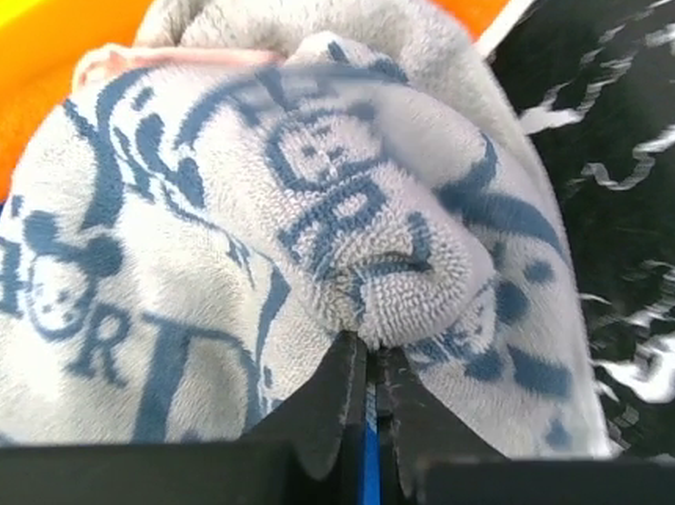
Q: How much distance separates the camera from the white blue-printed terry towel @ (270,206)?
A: About 0.146 m.
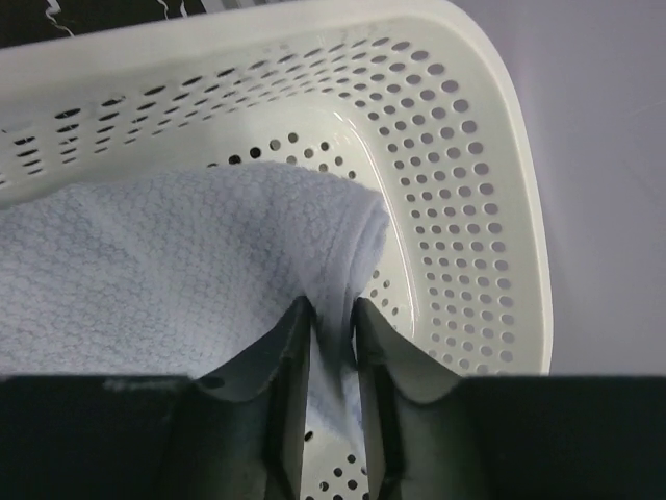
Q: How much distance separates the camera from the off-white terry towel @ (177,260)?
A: About 0.157 m.
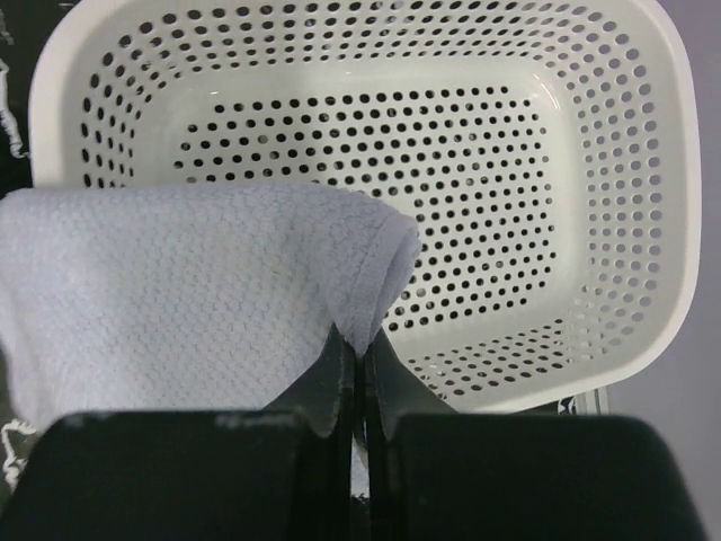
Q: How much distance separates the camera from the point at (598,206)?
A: About 0.326 m.
